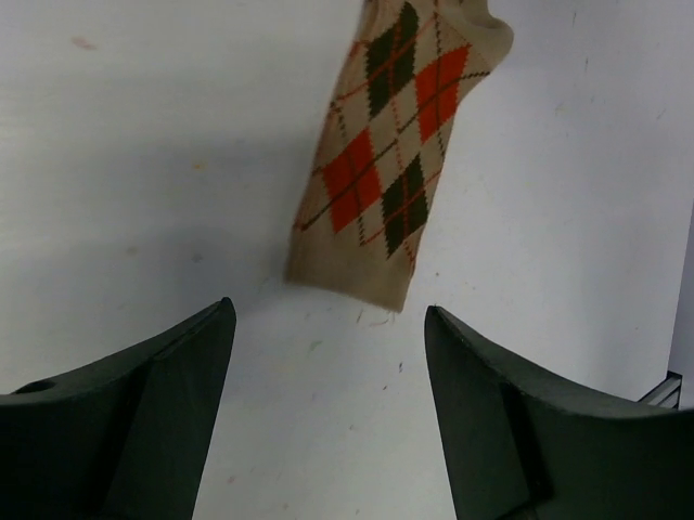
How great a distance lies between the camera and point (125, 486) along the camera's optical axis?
7.8 cm

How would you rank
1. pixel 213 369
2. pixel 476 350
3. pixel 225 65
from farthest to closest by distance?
1. pixel 225 65
2. pixel 213 369
3. pixel 476 350

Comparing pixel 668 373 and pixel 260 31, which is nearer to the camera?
pixel 260 31

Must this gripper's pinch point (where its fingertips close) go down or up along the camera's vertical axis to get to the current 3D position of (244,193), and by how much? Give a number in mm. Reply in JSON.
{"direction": "up", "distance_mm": 49}

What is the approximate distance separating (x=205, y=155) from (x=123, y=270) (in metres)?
0.057

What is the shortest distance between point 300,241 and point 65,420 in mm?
152

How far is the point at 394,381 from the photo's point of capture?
26.6 cm

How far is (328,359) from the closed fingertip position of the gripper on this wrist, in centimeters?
9.2

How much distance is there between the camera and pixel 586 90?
325 mm

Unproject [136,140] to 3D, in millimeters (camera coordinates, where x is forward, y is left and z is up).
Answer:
(162, 80, 47)

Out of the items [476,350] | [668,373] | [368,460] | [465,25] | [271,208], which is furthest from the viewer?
[668,373]

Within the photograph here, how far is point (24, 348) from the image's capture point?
15.4 centimetres

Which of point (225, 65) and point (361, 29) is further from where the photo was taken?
point (361, 29)

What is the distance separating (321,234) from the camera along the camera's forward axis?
0.211 m

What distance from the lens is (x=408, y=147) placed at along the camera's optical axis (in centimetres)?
22.5

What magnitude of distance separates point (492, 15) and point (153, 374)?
273 mm

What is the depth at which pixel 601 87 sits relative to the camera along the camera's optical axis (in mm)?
336

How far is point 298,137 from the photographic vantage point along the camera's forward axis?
19.9cm

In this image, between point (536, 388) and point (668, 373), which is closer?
point (536, 388)

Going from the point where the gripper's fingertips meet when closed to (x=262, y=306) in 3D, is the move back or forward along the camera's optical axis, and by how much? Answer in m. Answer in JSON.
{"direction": "forward", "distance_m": 0.056}

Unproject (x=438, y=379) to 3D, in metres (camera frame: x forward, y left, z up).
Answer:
(0.127, -0.028, -0.035)

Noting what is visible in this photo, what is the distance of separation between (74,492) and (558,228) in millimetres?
353

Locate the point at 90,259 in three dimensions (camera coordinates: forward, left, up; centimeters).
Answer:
(16.0, 9.7, 0.1)

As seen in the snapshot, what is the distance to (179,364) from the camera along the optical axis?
0.101 metres

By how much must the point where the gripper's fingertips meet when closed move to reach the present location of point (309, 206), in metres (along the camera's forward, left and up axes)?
(0.056, 0.011, 0.045)

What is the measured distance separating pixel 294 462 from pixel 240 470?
0.105 feet
